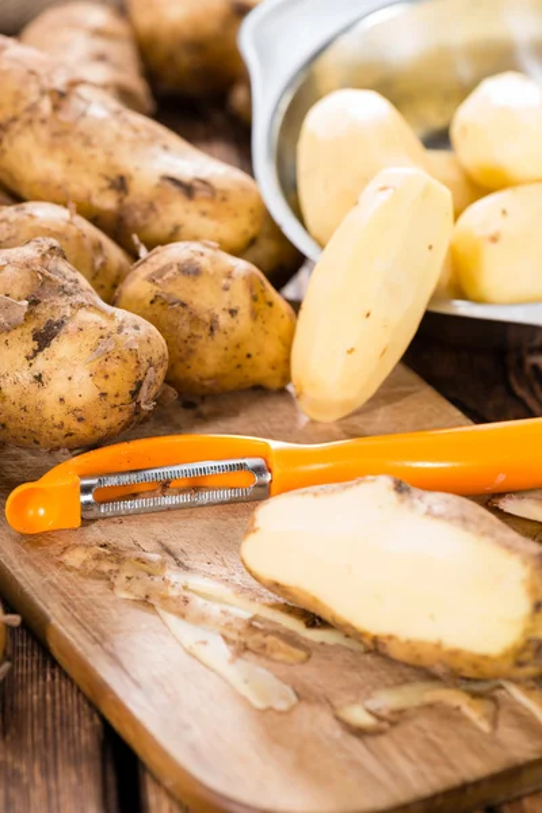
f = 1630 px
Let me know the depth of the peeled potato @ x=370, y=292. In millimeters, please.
about 543 millimeters
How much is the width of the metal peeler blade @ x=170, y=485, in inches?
about 0.5 inches
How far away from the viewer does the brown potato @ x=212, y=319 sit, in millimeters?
about 558 millimeters
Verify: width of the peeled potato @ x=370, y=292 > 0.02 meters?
yep
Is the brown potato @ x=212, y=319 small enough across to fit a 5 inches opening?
yep
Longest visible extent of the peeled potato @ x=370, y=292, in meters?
about 0.091 meters
